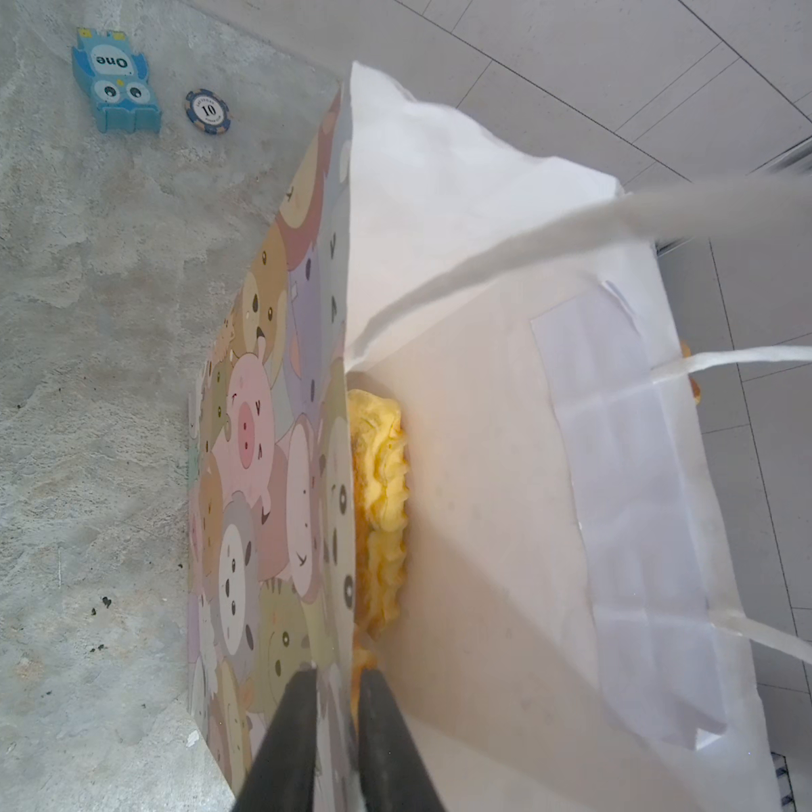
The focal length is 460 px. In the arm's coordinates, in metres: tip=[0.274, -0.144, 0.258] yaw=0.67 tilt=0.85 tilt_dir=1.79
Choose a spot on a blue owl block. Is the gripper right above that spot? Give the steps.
Blue owl block: pixel (109, 69)
Where the gripper would land: (264, 651)
Gap right in the image ≈ -0.083 m
Gap up in the image ≈ 0.366 m
Image right, in the arm's axes = (cos(yaw), sin(yaw)) = (cos(0.67), sin(0.67)) = (0.784, 0.621)
Image up, in the arm's axes = (-sin(yaw), cos(yaw)) = (-0.621, 0.784)
Move = gap right * image right + gap up * image up = -0.083 * (0.784, 0.621) + 0.366 * (-0.621, 0.784) = (-0.292, 0.235) m
New position = tip + move = (0.274, -0.144) + (-0.292, 0.235) = (-0.018, 0.091) m
Distance to move = sqrt((-0.292)^2 + 0.235^2) = 0.375 m
Lined up (within 0.02 m)? 0.375 >= 0.02, so no
